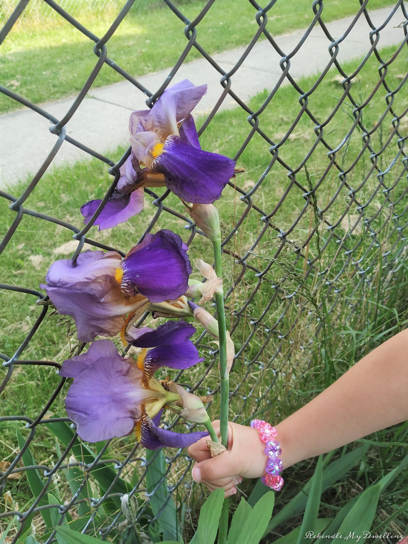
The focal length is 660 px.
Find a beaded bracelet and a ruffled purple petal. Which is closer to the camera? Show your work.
Beaded bracelet: at (271, 454), depth ≈ 59.4 cm
Ruffled purple petal: at (91, 294), depth ≈ 40.9 cm
Depths: 40.9 < 59.4
Closer: ruffled purple petal
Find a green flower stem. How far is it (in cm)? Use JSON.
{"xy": [222, 350], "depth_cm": 45.3}
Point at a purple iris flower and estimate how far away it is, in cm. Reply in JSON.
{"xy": [118, 283], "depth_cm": 41.8}
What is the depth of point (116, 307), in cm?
41.9
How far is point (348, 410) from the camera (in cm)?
59.8
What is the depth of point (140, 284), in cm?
41.1
